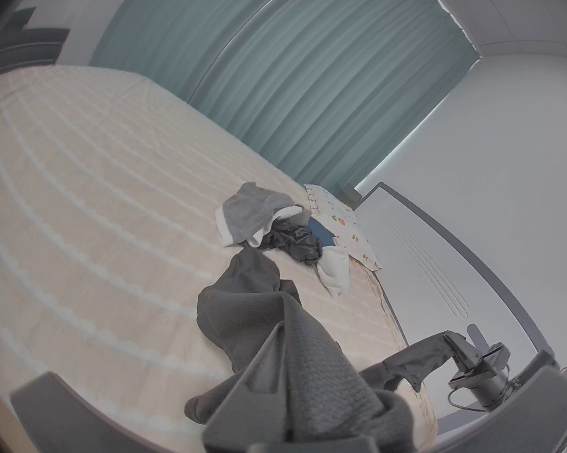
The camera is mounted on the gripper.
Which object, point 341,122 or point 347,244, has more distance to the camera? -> point 341,122
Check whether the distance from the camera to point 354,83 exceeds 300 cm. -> nope
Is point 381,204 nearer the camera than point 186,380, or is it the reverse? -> point 186,380
